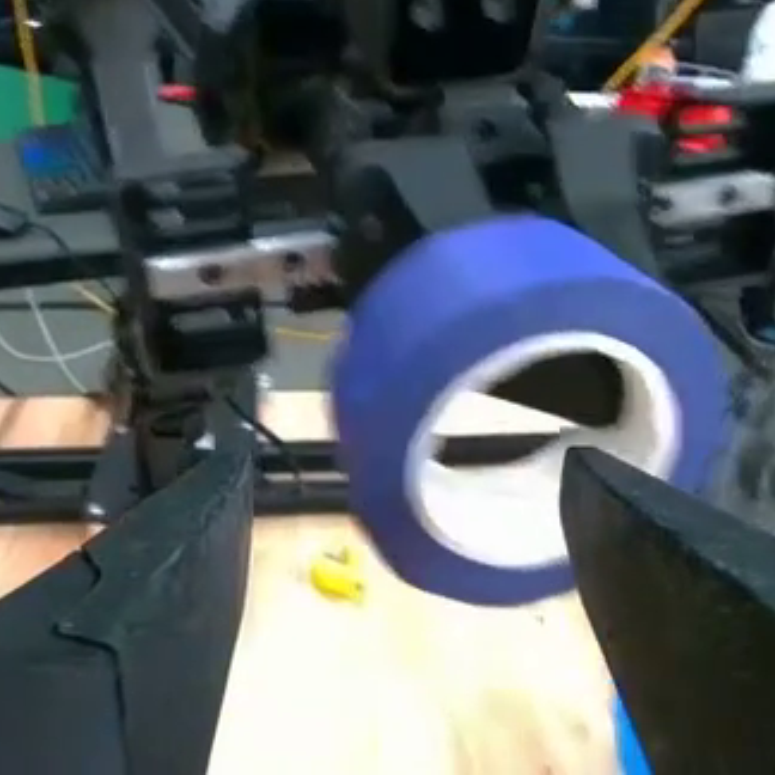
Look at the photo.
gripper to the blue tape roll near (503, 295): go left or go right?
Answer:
From what I can see, right.
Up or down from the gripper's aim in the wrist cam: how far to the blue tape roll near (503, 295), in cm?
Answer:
Around 2.4 centimetres up, I think.
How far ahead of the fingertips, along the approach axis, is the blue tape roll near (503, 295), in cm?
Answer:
0.8 centimetres ahead.
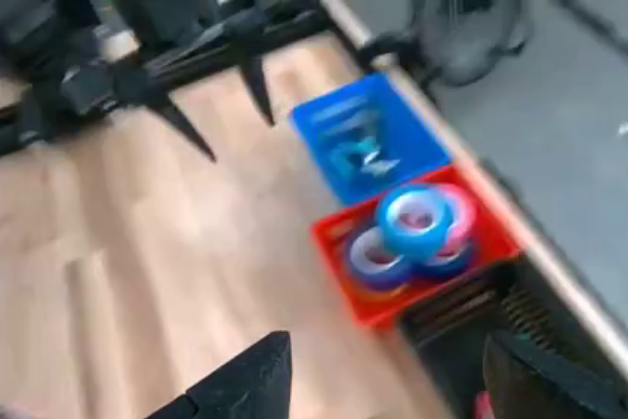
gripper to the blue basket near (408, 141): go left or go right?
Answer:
From what I can see, right.
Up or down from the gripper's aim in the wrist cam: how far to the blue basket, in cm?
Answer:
Around 0.1 centimetres up, I think.
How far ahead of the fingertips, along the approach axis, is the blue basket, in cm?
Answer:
43.4 centimetres ahead.
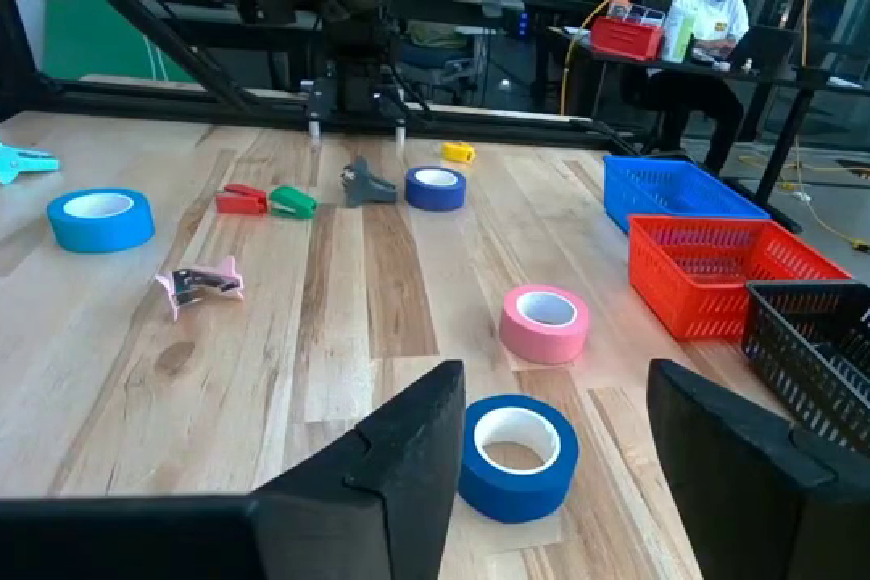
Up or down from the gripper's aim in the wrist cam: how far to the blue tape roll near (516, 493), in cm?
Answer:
Around 11.6 centimetres down, I think.
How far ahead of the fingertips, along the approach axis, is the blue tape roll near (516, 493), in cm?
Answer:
9.4 centimetres ahead.
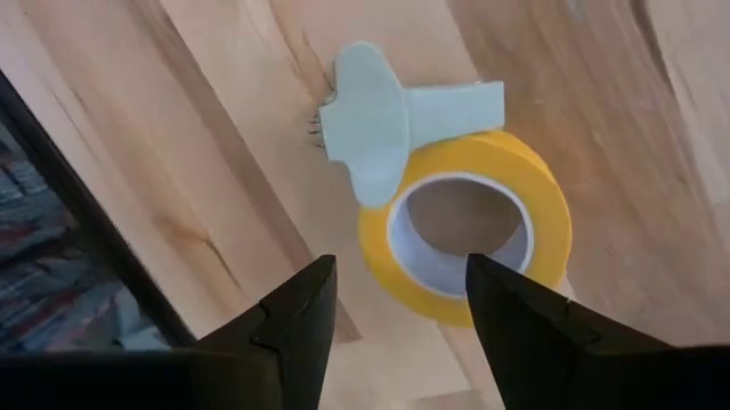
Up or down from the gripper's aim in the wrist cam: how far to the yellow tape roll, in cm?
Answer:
Around 1.1 centimetres down, I think.
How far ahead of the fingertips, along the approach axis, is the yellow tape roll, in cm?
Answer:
1.5 centimetres ahead.
